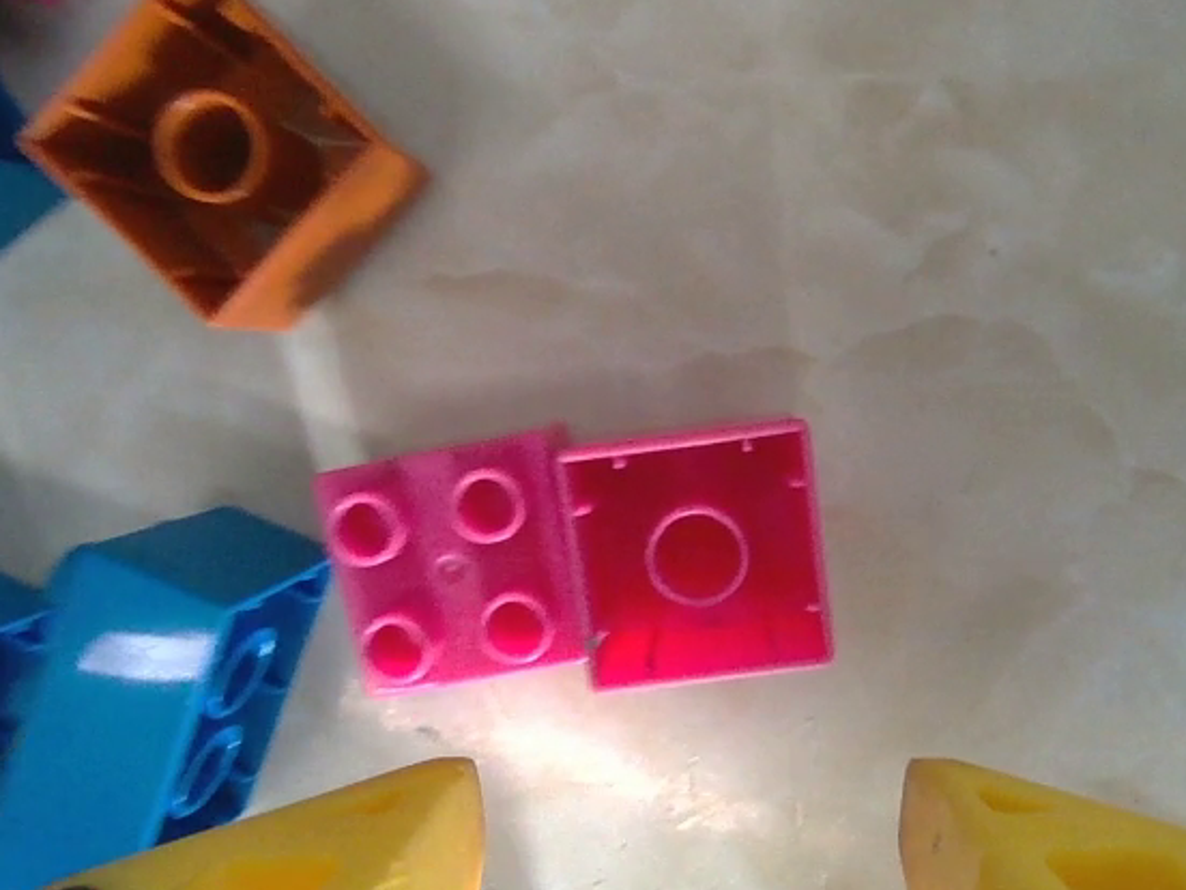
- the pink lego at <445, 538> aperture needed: 0.030 m
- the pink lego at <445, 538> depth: 0.110 m
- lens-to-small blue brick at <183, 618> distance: 0.100 m
